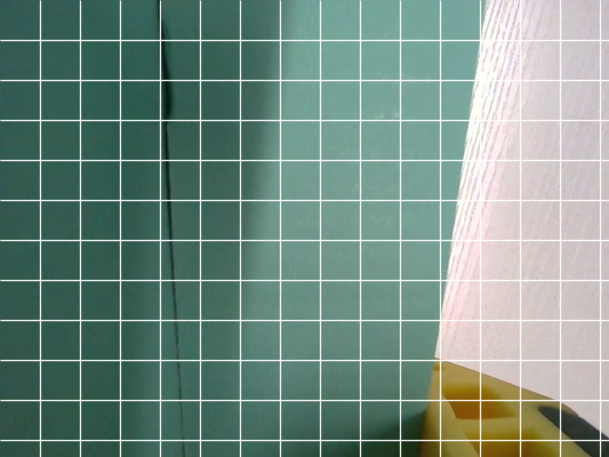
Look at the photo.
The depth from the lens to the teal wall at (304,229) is 5.4 cm.
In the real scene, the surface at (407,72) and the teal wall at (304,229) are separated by 2.6 cm, point to point.
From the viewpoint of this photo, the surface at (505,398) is 6.6 cm away.
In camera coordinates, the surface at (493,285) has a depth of 17.0 cm.
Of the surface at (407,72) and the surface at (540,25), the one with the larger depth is the surface at (540,25).
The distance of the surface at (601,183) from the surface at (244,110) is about 18.3 cm.
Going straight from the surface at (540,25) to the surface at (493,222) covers 8.1 cm.
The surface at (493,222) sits 16.3 cm from the camera.
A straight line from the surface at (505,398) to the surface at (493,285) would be 11.6 cm long.
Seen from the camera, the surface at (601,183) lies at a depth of 16.4 cm.
